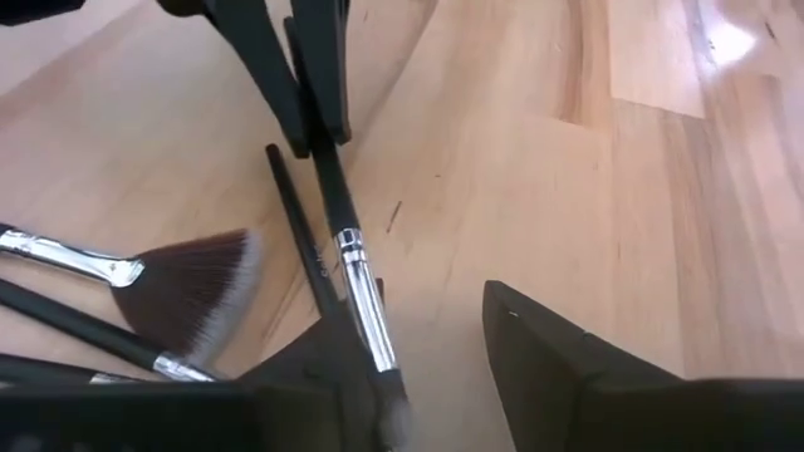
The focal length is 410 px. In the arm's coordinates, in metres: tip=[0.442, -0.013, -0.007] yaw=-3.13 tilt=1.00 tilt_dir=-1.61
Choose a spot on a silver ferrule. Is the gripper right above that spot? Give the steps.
Silver ferrule: at (364, 299)
Spot straight below the gripper: (432, 313)
Gap right in the image ≈ -0.019 m
Gap up in the image ≈ -0.010 m, ignoring height (the point only appears above the landing spot because of the viewpoint)
Image right, in the arm's axes = (cos(yaw), sin(yaw)) = (cos(-3.13), sin(-3.13)) = (-1.000, -0.012)
Image up, in the arm's axes = (-sin(yaw), cos(yaw)) = (0.012, -1.000)
Move = gap right × image right + gap up × image up = -0.019 × (-1.000, -0.012) + (-0.010) × (0.012, -1.000) = (0.019, 0.010) m
Target = tip + move = (0.442, -0.013) + (0.019, 0.010) = (0.461, -0.003) m
Distance to move = √(0.019² + 0.010²) = 0.021 m
Lined up (within 0.02 m)? 0.021 ≥ 0.02, so no
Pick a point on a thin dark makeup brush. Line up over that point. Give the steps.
Thin dark makeup brush: at (23, 371)
Spot straight below the gripper: (432, 313)
Gap right in the image ≈ -0.103 m
Gap up in the image ≈ -0.020 m
Image right, in the arm's axes = (cos(yaw), sin(yaw)) = (cos(-3.13), sin(-3.13)) = (-1.000, -0.012)
Image up, in the arm's axes = (-sin(yaw), cos(yaw)) = (0.012, -1.000)
Move = gap right × image right + gap up × image up = -0.103 × (-1.000, -0.012) + (-0.020) × (0.012, -1.000) = (0.103, 0.021) m
Target = tip + move = (0.442, -0.013) + (0.103, 0.021) = (0.545, 0.008) m
Distance to move = √(0.103² + 0.021²) = 0.105 m
Lined up already (within 0.02 m)? 0.105 ≥ 0.02, so no
